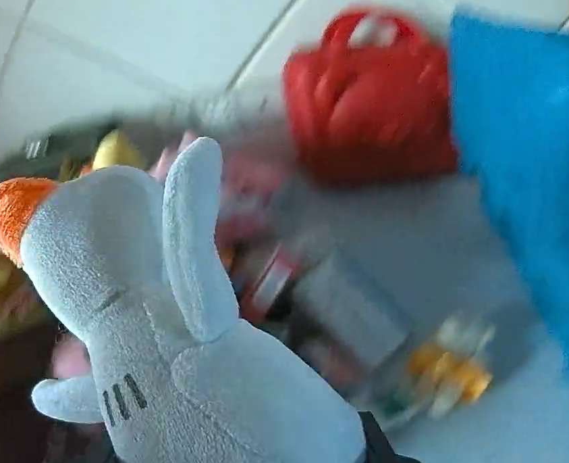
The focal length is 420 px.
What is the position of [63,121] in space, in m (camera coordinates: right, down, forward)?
(-0.428, -0.237, 0.731)

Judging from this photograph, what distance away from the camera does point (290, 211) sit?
63.9 centimetres

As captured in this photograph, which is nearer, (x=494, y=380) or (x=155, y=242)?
(x=155, y=242)

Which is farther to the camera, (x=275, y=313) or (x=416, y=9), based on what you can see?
(x=416, y=9)

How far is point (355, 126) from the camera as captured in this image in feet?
2.08

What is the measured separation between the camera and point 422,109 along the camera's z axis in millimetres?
620

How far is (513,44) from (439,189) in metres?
0.36

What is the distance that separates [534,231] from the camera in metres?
0.33

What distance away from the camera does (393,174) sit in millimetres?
697

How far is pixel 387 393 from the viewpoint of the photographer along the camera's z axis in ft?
1.15

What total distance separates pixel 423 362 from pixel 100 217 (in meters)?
0.34

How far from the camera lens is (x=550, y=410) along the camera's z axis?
30.0cm

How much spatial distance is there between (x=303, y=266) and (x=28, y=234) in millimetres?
340

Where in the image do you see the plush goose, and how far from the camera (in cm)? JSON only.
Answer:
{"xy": [185, 362], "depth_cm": 9.1}

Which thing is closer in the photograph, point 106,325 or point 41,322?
point 106,325

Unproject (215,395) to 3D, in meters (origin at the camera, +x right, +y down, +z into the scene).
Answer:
(-0.015, 0.035, 0.085)

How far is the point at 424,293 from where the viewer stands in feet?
1.48

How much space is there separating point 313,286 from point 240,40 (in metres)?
0.50
